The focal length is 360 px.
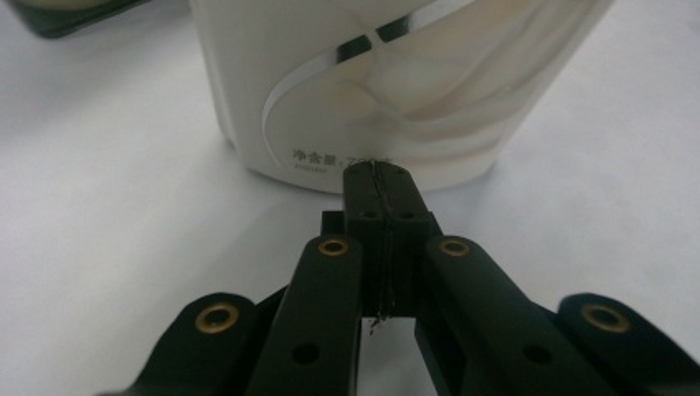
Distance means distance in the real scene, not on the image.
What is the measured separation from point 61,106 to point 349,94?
0.117 m

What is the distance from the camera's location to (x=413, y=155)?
101mm

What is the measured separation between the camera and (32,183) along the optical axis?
0.120 m

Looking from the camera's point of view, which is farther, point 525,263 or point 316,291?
point 525,263

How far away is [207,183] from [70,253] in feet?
0.149

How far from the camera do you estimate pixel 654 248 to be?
0.128 m

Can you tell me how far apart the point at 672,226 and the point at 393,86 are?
0.123 meters

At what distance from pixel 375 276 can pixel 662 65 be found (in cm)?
19.1

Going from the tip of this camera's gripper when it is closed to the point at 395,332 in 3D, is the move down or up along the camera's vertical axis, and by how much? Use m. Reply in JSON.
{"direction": "down", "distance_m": 0.038}

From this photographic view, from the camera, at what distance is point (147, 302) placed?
106 millimetres

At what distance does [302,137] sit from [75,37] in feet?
0.402

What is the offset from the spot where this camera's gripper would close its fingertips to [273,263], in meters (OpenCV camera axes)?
(-0.034, 0.019, 0.003)

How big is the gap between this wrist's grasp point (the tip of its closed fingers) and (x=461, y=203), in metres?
0.035

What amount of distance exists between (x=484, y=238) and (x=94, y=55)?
0.171m

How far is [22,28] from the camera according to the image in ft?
0.491

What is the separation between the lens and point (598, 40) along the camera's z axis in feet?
0.582

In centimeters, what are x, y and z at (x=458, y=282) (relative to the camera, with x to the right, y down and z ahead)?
(1.9, 1.5, 6.4)

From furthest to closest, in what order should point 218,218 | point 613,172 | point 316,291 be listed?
1. point 613,172
2. point 218,218
3. point 316,291

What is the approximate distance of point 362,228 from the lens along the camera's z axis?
79 millimetres

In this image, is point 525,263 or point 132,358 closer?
point 132,358

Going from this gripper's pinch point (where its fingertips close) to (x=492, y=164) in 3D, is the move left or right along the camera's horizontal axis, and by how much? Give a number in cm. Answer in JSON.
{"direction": "right", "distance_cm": 4.4}

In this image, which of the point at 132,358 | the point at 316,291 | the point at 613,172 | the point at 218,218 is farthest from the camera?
the point at 613,172

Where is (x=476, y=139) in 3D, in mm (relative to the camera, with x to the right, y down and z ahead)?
(39, -18, 111)

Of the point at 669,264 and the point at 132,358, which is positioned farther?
the point at 669,264

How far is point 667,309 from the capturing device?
0.118 meters

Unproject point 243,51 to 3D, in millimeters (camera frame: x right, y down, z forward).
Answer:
(-25, -35, 85)

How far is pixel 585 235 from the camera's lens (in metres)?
0.128
